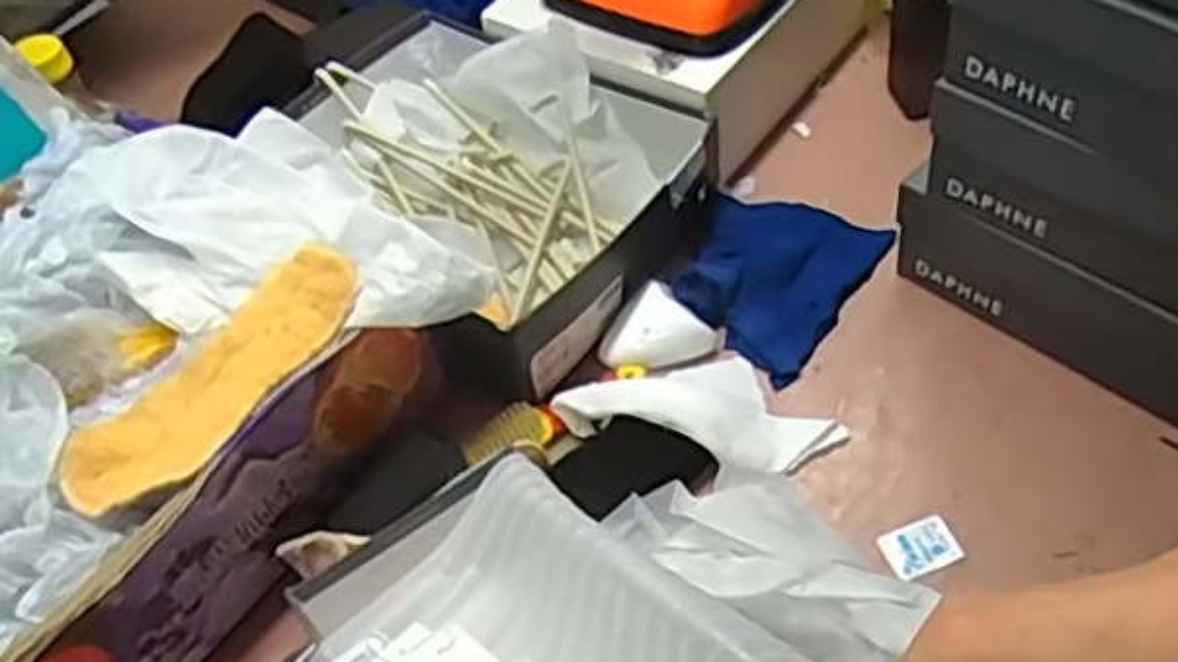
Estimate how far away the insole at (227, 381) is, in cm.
65.1
